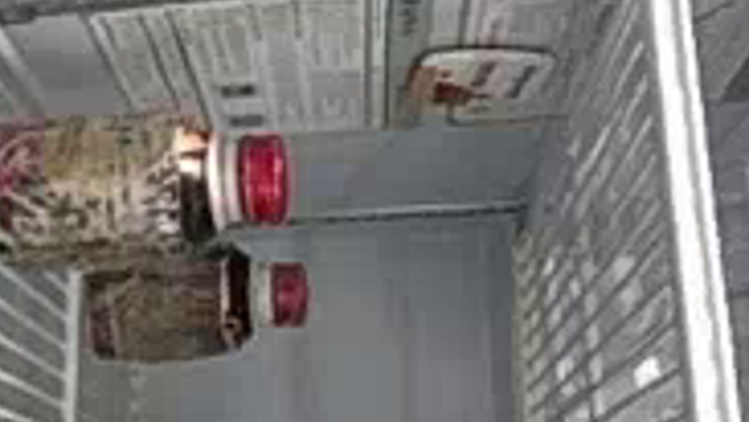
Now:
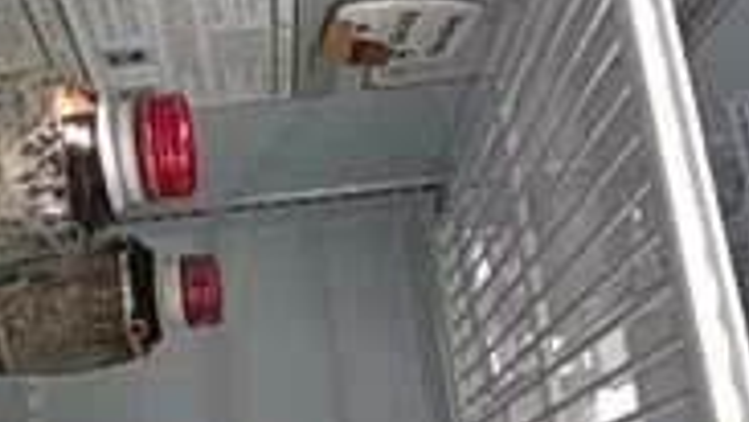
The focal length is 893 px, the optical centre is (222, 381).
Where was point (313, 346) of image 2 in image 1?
[392, 349]
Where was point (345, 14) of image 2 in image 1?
[430, 62]
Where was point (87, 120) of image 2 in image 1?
[200, 156]
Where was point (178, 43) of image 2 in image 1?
[283, 81]
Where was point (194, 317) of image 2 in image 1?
[280, 318]
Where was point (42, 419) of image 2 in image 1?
[143, 399]
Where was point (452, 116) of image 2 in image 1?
[531, 148]
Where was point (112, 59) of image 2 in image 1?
[225, 91]
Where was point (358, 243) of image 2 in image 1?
[441, 257]
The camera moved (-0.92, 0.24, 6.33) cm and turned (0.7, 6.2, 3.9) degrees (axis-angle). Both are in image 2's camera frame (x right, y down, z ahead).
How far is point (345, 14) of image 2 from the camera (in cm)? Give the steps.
Match in image 1: (430, 62)
Lens distortion: small
Corrected for the turn = (430, 62) rotated by (-0.7, -6.2, -3.9) degrees = (309, 70)
Parallax in y = 70 − 14 = 56 px
Pixels from centre = 70 − 381 = -311 px
Depth = (focal length × move down − pixels from centre × move ahead) ÷ parallax = (893 × 0.24 − (-311) × 6.33) ÷ 56 = (214.32 − (-1968.63)) ÷ 56 = 2182.95 ÷ 56 = 39.0 cm
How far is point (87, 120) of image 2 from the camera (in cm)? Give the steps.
Match in image 1: (200, 156)
Lens distortion: small
Corrected for the turn = (200, 156) rotated by (-0.7, -6.2, -3.9) degrees = (88, 171)
Parallax in y = 171 − 120 = 51 px
Pixels from centre = 171 − 381 = -210 px
Depth = (focal length × move down − pixels from centre × move ahead) ÷ parallax = (893 × 0.24 − (-210) × 6.33) ÷ 51 = (214.32 − (-1329.3)) ÷ 51 = 1543.62 ÷ 51 = 30.3 cm
